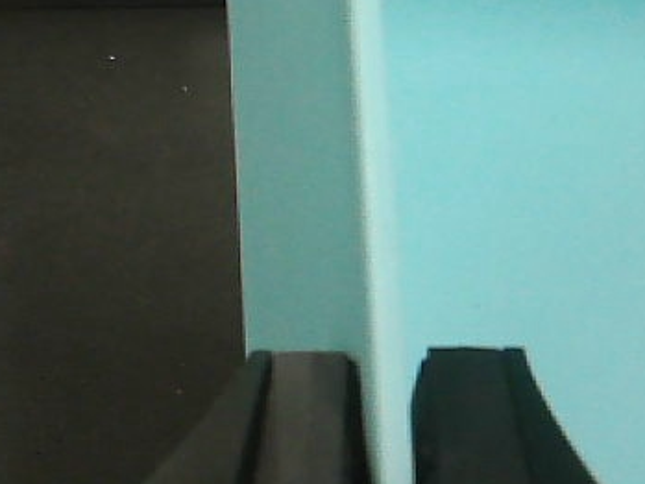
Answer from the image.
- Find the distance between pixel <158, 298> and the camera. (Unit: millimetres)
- 602 millimetres
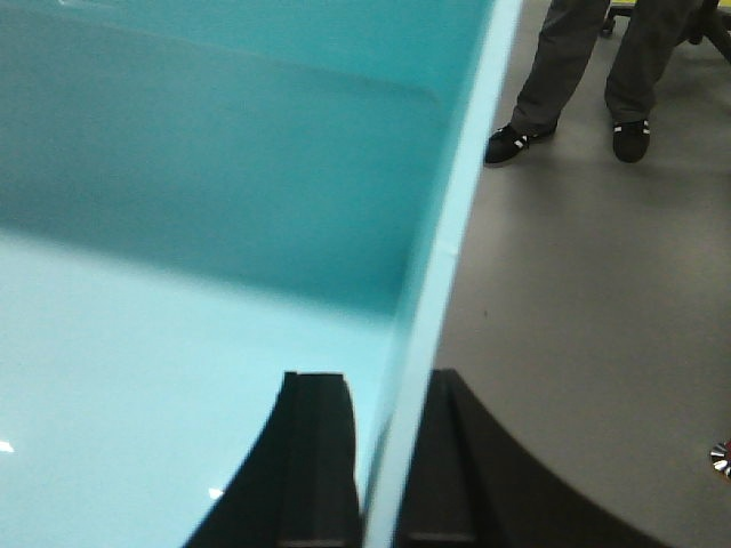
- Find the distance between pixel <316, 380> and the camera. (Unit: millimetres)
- 105 millimetres
